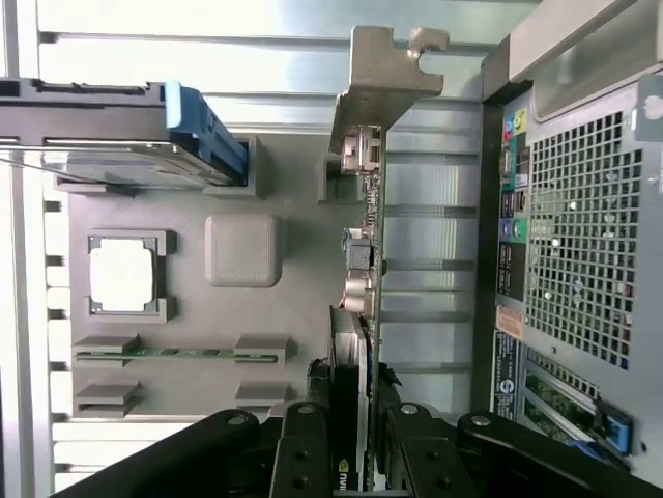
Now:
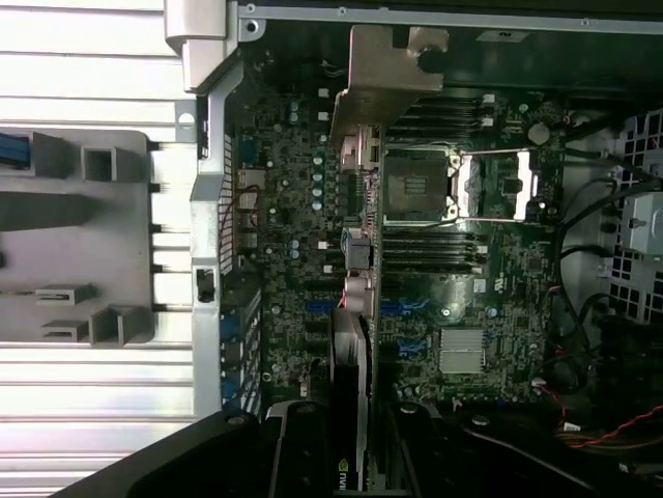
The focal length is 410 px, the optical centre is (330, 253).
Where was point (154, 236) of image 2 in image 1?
hidden
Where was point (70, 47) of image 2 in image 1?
[277, 30]
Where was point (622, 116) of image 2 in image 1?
out of view
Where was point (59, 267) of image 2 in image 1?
[252, 317]
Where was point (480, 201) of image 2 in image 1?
out of view
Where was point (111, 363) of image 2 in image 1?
hidden
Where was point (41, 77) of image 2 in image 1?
[238, 68]
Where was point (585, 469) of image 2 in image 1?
on the gripper
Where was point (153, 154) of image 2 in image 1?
hidden
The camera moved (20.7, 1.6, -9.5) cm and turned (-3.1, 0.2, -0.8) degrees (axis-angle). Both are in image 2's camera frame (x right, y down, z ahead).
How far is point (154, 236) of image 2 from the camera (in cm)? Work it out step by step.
In image 1: hidden, so can't triangulate
Estimated depth ≈ 40.2 cm
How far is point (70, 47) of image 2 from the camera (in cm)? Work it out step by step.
In image 1: (277, 30)
Lens distortion: small
Without the rotation = (277, 30) rotated by (3.1, -0.2, 0.8) degrees = (277, -1)
Parallax in x = 277 - 70 = 207 px
Pixels from centre = 277 - 330 = -53 px
Depth = (focal length × move right - pixels from centre × move ahead) / parallax = (410 × 20.7 - (-53) × (-9.5)) / 207 = (8487 - 503.5) / 207 = 7983.5 / 207 = 38.6 cm
